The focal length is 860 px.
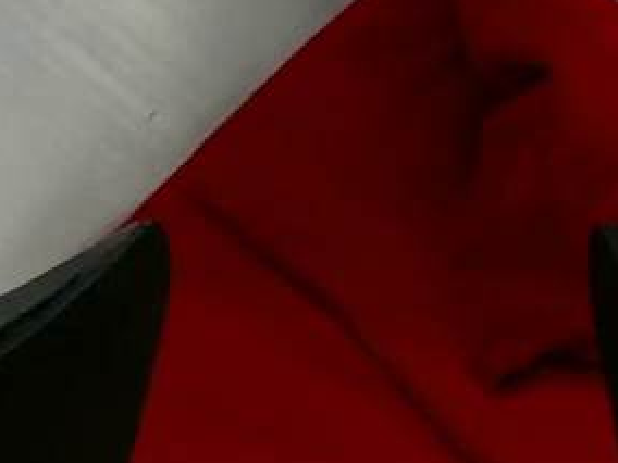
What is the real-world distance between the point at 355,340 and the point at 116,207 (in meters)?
0.061

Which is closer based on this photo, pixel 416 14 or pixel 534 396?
pixel 416 14

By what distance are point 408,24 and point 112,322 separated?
0.276 ft

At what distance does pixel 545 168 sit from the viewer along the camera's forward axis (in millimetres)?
172

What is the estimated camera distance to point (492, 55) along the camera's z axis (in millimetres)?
166

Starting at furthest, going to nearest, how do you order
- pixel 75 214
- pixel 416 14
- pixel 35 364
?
pixel 75 214
pixel 416 14
pixel 35 364

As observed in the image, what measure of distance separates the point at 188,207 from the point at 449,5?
71 millimetres

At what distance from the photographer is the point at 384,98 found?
17.6 centimetres

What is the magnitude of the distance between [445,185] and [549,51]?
0.122 ft

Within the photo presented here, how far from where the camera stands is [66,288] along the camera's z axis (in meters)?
0.116

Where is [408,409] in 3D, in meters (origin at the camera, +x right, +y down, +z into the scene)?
(0.024, 0.041, 0.205)

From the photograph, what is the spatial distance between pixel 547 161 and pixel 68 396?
104 mm

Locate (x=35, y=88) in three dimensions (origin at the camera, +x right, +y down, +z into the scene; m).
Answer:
(-0.057, -0.031, 0.185)

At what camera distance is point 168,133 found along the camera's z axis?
0.187 meters

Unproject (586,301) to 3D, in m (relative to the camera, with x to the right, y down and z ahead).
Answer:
(0.061, 0.015, 0.184)

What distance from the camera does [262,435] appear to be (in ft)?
0.685

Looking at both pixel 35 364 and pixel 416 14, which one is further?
pixel 416 14

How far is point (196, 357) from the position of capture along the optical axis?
0.668 ft

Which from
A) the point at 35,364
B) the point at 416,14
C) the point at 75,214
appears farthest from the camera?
the point at 75,214

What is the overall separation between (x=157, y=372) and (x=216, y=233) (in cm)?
3.6

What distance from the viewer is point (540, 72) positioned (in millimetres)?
167

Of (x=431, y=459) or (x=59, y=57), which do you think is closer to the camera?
(x=59, y=57)

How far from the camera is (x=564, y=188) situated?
17.3 cm
